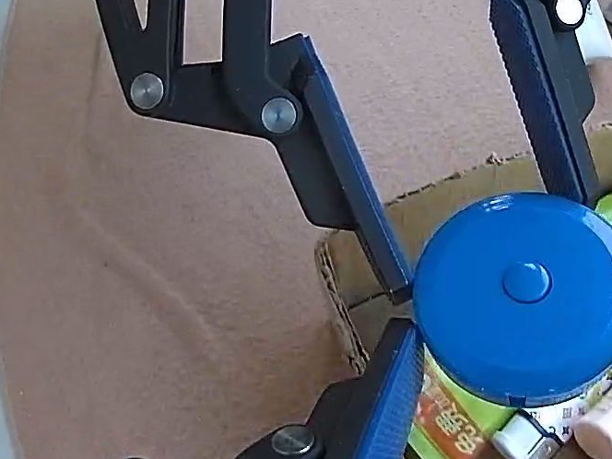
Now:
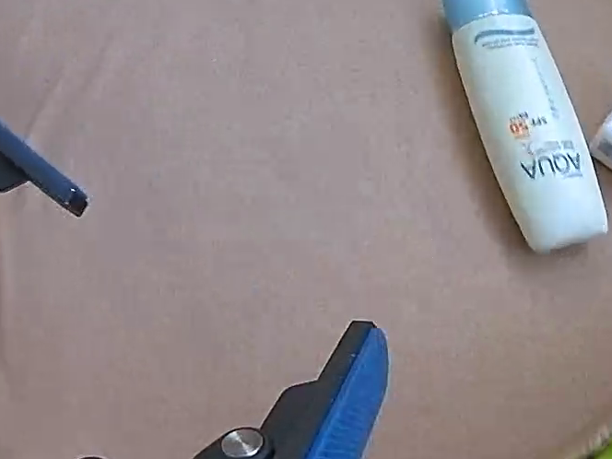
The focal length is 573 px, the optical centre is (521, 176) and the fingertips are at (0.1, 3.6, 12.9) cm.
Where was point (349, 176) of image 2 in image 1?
[407, 21]
